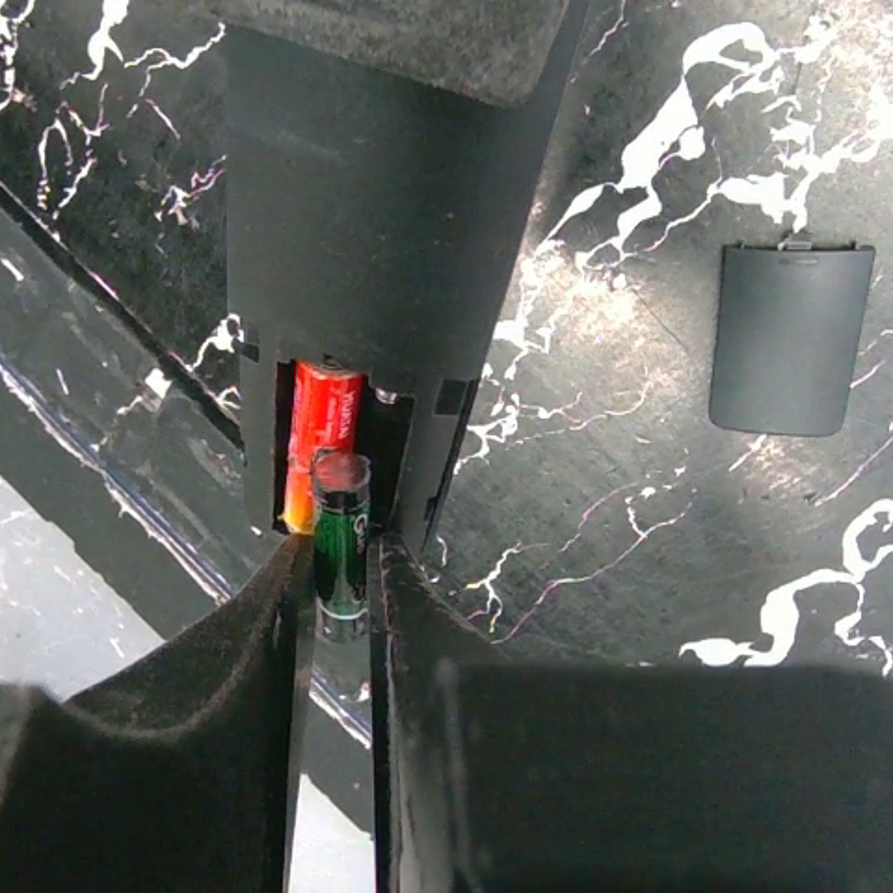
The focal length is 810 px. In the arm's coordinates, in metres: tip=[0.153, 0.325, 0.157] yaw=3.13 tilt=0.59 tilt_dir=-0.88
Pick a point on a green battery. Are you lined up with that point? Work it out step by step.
Green battery: at (337, 473)
Spot straight below the gripper: (520, 340)
Gap right in the picture ≈ 0.009 m (measured parallel to the ground, though from here the point appears left of the landing spot)
Gap up in the picture ≈ 0.025 m (measured parallel to the ground, though from here the point appears below the landing spot)
Picture right, in the arm's axes = (cos(yaw), sin(yaw)) = (cos(3.13), sin(3.13)) = (-1.000, 0.012)
Picture up, in the arm's axes = (-sin(yaw), cos(yaw)) = (-0.012, -1.000)
Move = gap right × picture right + gap up × picture up = 0.009 × (-1.000, 0.012) + 0.025 × (-0.012, -1.000) = (-0.009, -0.025) m
New position = tip + move = (0.153, 0.325) + (-0.009, -0.025) = (0.144, 0.300) m
Distance to move = √((-0.009)² + (-0.025)²) = 0.027 m
Lined up (within 0.02 m)? 0.027 ≥ 0.02, so no
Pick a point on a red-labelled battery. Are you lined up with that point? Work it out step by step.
Red-labelled battery: at (328, 389)
Spot straight below the gripper: (520, 340)
Gap right in the picture ≈ 0.009 m (measured parallel to the ground, though from here the point appears left of the landing spot)
Gap up in the picture ≈ 0.039 m (measured parallel to the ground, though from here the point appears below the landing spot)
Picture right, in the arm's axes = (cos(yaw), sin(yaw)) = (cos(3.13), sin(3.13)) = (-1.000, 0.012)
Picture up, in the arm's axes = (-sin(yaw), cos(yaw)) = (-0.012, -1.000)
Move = gap right × picture right + gap up × picture up = 0.009 × (-1.000, 0.012) + 0.039 × (-0.012, -1.000) = (-0.009, -0.039) m
New position = tip + move = (0.153, 0.325) + (-0.009, -0.039) = (0.144, 0.286) m
Distance to move = √((-0.009)² + (-0.039)²) = 0.040 m
Lined up (within 0.02 m)? 0.040 ≥ 0.02, so no
